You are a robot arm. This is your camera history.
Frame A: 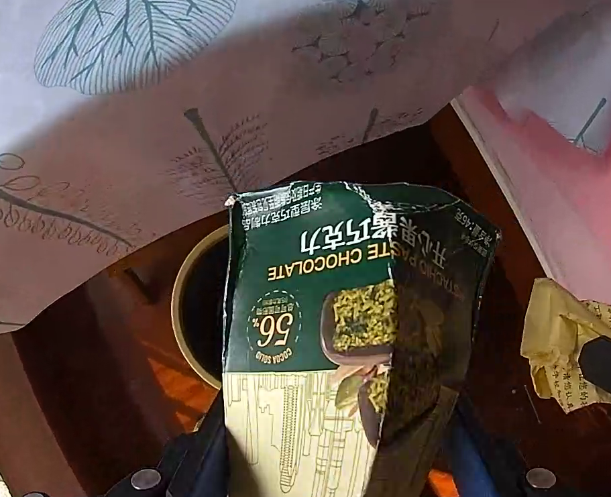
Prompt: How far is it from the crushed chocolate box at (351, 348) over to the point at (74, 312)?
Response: 82.6 centimetres.

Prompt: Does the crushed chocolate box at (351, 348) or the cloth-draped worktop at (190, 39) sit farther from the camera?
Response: The cloth-draped worktop.

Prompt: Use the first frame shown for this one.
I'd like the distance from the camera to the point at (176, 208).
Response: 21.0 centimetres.

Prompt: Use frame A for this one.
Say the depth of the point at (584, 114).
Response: 26.8 centimetres.

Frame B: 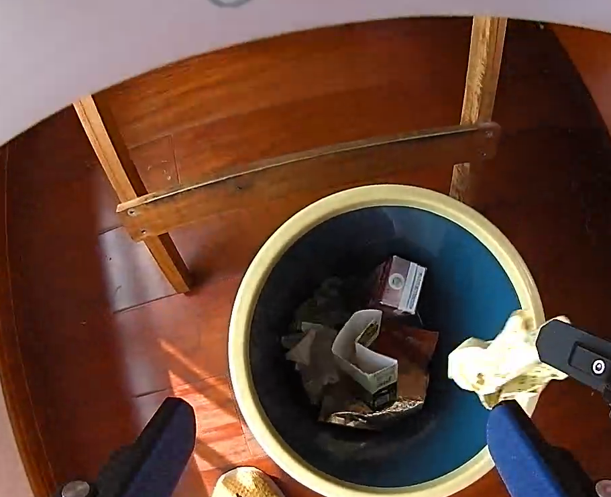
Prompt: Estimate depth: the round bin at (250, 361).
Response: 28.4 centimetres.

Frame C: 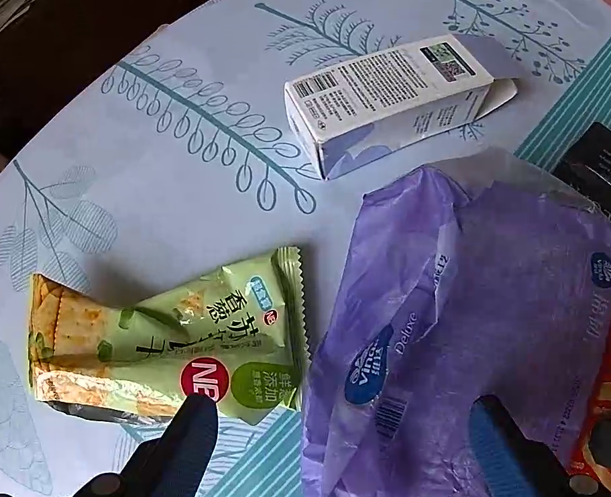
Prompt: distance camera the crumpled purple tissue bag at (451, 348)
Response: 11.3 centimetres.

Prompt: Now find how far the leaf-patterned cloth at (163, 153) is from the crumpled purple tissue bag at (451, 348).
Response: 16.2 centimetres.

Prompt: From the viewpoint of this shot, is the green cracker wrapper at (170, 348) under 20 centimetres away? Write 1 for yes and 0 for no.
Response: 1

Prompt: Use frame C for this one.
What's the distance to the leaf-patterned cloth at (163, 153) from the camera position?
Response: 19.7 centimetres.

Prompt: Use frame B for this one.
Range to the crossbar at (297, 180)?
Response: 42.2 centimetres.

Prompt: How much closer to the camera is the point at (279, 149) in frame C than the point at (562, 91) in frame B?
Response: 41.8 centimetres.

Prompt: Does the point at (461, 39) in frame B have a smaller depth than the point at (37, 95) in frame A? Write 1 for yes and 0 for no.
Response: 0

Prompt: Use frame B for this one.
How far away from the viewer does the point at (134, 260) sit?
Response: 55.6 centimetres.

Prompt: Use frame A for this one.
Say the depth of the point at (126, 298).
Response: 74.8 centimetres.

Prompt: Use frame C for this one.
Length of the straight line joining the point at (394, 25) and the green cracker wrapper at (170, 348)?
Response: 21.7 centimetres.

